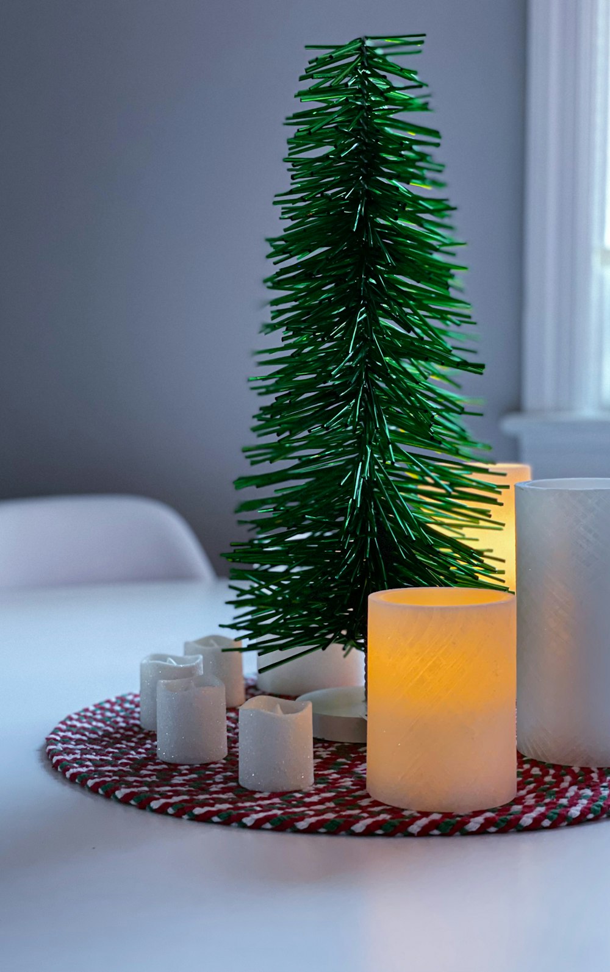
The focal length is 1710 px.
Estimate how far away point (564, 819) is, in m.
0.830
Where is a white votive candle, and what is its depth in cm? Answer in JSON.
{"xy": [276, 744], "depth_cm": 86.5}
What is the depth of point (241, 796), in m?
0.861
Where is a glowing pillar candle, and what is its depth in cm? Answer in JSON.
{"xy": [441, 698], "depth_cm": 82.8}
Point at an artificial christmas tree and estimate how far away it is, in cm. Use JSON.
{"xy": [359, 371], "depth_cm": 92.3}
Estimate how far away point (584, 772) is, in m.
0.892
